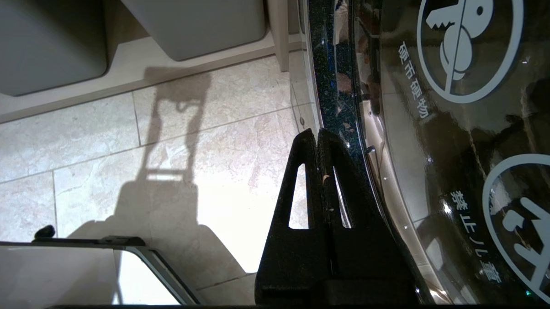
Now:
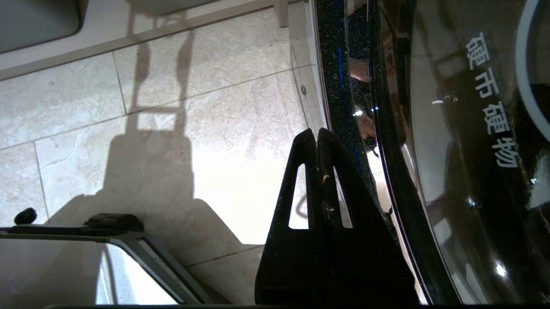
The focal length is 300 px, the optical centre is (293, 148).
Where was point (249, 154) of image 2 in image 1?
[251, 182]
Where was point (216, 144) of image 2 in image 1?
[221, 174]
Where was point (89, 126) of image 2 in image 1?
[105, 157]
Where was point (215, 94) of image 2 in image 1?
[222, 128]
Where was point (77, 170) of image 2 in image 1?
[90, 197]
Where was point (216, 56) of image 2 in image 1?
[224, 95]
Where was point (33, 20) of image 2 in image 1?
[70, 64]
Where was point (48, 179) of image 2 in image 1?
[61, 205]
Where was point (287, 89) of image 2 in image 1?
[287, 124]
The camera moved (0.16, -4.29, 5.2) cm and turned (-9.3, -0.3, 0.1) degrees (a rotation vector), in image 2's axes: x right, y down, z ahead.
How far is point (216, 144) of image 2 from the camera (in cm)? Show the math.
Same point in image 1: (221, 174)
Lens distortion: small
Without the rotation = (221, 174) rotated by (9.3, 0.3, -0.1) degrees = (223, 125)
Disparity in y = 125 - 144 = -19 px
Pixels from centre = 125 - 148 = -23 px
Depth = (focal length * move down - pixels from centre * move ahead) / disparity = (300 * (-4.29) - (-23) * 5.2) / (-19) = (-1287 - (-119.6)) / (-19) = -1167.4 / (-19) = 61.4 cm
